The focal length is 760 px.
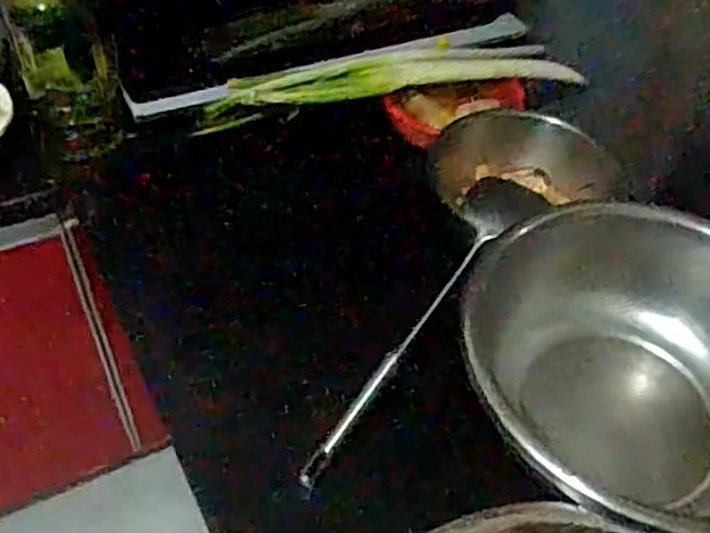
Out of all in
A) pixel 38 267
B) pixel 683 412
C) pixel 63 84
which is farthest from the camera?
pixel 38 267

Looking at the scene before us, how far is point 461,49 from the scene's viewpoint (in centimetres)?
94.2

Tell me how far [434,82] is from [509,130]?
12.6cm

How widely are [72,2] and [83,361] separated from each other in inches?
27.25

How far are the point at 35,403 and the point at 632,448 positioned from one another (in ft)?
3.203

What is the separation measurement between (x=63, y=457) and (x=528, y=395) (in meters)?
0.913

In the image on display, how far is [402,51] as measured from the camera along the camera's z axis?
91.5cm

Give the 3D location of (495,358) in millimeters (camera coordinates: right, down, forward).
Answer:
(131, 85, 706)

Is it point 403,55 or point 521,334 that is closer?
point 521,334

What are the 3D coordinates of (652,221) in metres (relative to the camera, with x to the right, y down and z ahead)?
(0.285, -0.043, 0.717)

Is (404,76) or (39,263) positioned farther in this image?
(39,263)

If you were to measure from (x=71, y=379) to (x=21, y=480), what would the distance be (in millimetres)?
177

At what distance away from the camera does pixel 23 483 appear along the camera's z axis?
1288mm

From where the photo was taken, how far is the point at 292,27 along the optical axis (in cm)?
89.9

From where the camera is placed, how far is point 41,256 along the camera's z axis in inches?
49.88

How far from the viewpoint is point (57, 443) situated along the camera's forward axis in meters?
1.315

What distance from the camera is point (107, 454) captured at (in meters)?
1.345

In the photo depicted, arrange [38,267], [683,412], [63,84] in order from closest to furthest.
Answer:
1. [683,412]
2. [63,84]
3. [38,267]

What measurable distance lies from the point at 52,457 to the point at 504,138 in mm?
935

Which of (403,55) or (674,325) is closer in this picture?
(674,325)

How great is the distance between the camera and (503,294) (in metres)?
0.712

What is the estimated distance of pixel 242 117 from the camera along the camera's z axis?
89.7cm

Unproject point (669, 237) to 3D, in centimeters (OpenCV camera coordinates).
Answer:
(30.1, -2.8, 71.6)
